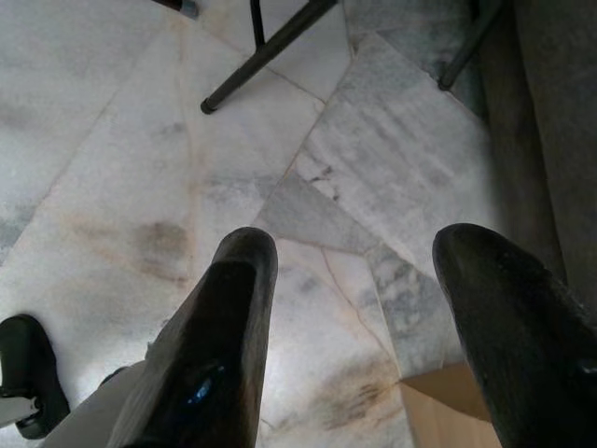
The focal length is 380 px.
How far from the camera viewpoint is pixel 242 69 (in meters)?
0.54

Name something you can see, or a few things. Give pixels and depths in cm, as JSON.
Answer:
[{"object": "pale tiled floor", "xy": [122, 140], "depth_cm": 65.1}]

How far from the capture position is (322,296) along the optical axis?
0.69 meters

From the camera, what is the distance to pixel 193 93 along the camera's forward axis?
67.0 centimetres

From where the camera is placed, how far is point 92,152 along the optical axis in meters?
0.64

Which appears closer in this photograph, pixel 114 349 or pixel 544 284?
pixel 544 284

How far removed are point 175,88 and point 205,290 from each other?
2.228ft

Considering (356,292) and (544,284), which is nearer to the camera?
(544,284)

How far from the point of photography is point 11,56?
0.64 metres

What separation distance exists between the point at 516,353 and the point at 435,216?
698 millimetres

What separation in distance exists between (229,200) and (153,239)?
0.15m

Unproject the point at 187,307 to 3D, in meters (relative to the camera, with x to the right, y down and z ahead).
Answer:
(-0.020, 0.015, 0.065)

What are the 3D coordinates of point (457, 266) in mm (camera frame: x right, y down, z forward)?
(36, 11, 87)

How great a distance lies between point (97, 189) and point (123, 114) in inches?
5.49

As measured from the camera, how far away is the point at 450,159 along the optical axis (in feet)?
2.42

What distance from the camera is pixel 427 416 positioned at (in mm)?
633

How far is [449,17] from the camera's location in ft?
2.47
